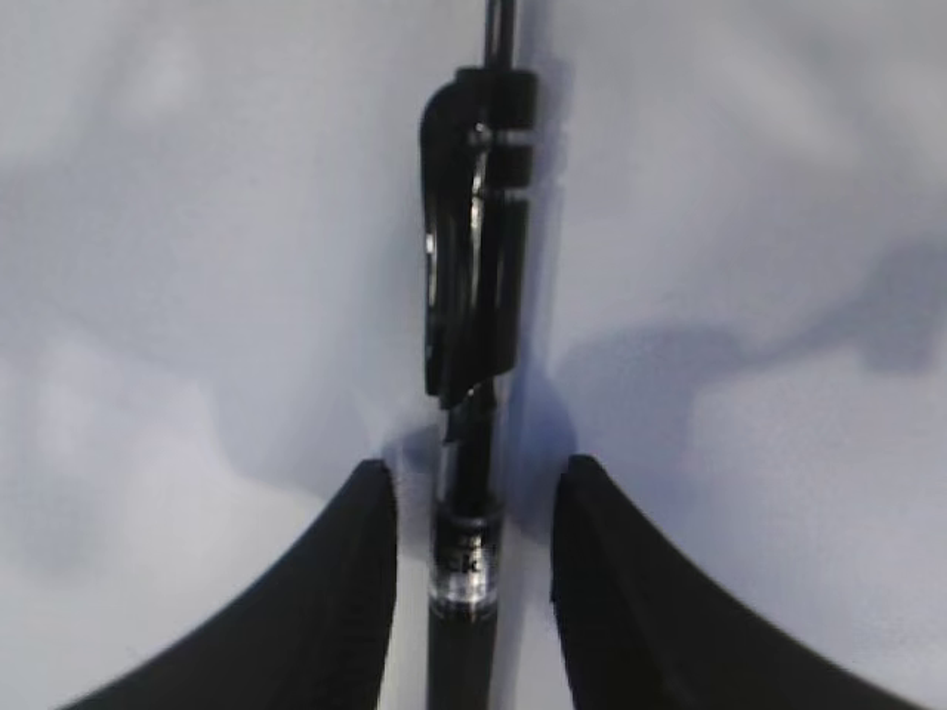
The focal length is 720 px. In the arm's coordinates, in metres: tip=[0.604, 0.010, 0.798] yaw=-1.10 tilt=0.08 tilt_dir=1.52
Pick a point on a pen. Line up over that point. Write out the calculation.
Pen: at (471, 340)
Spot straight below the gripper: (469, 479)
Error right in the picture ~ 0.000 m
Error up in the picture ~ 0.027 m
Picture right, in the arm's axes = (cos(yaw), sin(yaw)) = (cos(-1.10), sin(-1.10)) = (0.454, -0.891)
Picture up, in the arm's axes = (-sin(yaw), cos(yaw)) = (0.891, 0.454)
Move = error right * picture right + error up * picture up = 0.000 * (0.454, -0.891) + 0.027 * (0.891, 0.454) = (0.024, 0.012) m
New position = tip + move = (0.604, 0.010) + (0.024, 0.012) = (0.628, 0.022) m
Length of the move = sqrt(0.024**2 + 0.012**2) = 0.027 m
Lined up before the move (within 0.02 m)? 0.027 >= 0.02, so no
